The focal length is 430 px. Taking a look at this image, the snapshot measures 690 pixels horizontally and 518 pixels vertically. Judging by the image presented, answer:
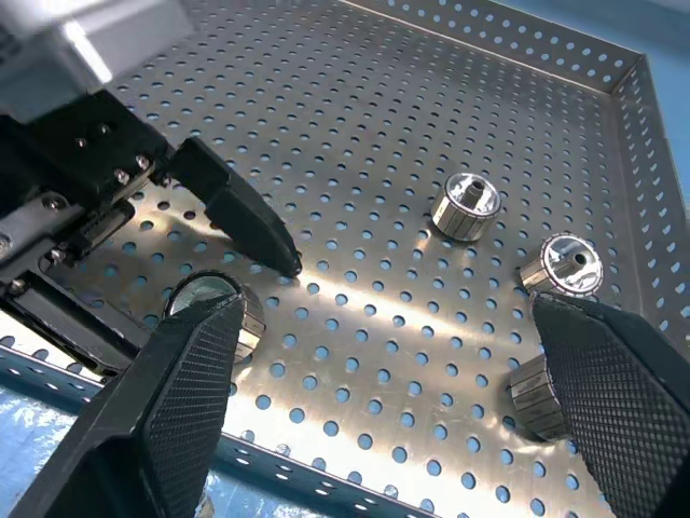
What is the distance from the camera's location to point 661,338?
0.240 feet

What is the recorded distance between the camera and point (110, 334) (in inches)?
5.10

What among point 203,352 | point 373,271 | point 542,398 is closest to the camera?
point 203,352

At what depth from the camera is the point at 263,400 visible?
176 mm

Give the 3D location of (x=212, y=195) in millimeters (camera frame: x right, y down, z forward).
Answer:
(-56, -28, 191)

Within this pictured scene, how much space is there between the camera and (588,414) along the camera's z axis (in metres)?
0.082

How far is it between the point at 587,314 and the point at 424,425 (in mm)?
118

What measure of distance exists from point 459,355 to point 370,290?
54 mm

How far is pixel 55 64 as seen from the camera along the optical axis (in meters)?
0.086

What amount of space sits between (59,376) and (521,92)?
15.36 inches

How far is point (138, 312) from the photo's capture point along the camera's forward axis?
189 millimetres

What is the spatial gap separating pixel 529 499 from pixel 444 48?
36.6 cm

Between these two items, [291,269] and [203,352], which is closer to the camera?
[203,352]

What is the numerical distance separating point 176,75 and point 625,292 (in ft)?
1.066

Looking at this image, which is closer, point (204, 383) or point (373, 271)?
point (204, 383)

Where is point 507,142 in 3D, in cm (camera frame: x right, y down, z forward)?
(13.0, -8.8, 32.5)

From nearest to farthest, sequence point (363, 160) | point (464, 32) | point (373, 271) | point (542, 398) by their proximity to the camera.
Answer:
point (542, 398)
point (373, 271)
point (363, 160)
point (464, 32)

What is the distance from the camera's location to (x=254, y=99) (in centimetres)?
29.4

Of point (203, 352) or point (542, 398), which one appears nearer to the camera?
point (203, 352)

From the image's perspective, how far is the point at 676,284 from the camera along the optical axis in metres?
0.237

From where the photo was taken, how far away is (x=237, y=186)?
19.0 cm

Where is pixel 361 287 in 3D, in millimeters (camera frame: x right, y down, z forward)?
(13, 15, 217)

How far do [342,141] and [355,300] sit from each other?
0.399ft
